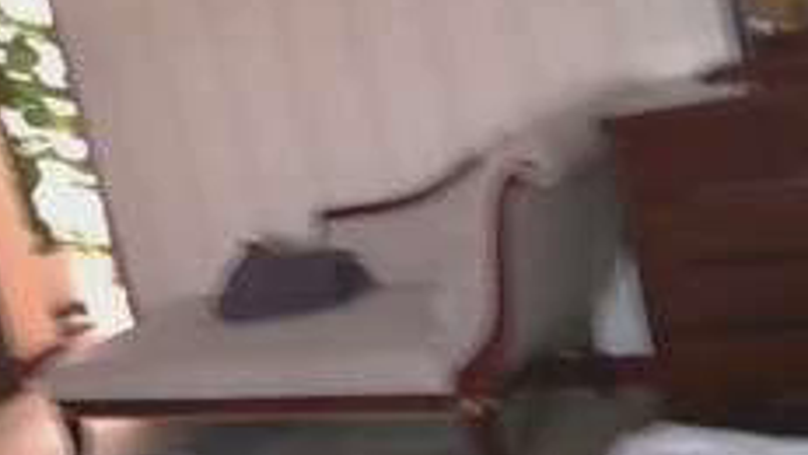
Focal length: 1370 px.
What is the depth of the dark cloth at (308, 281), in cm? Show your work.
True size ~ 45.1 cm
Edges: (225, 281), (372, 281)
Size in the image = 372 - 225 = 147 px
Distance from the camera = focal length * true size / size in the image = 1370 * 45.1 / 147 = 420.3 cm
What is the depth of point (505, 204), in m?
3.21
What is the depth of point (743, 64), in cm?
335.6
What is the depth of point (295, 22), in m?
4.24
